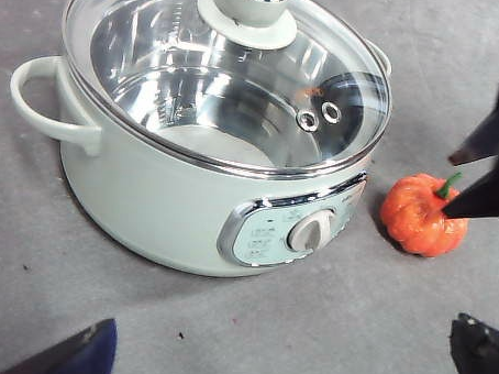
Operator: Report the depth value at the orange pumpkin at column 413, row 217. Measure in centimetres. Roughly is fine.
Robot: 47 centimetres.
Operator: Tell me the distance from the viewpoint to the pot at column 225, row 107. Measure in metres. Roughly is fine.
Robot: 0.49 metres.
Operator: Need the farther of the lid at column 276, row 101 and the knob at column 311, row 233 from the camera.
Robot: The lid.
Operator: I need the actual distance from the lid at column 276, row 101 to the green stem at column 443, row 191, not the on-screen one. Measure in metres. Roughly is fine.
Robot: 0.18 metres.
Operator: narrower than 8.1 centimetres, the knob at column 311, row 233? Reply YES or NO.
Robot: YES.
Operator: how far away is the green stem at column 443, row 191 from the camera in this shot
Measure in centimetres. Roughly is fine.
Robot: 48 centimetres.
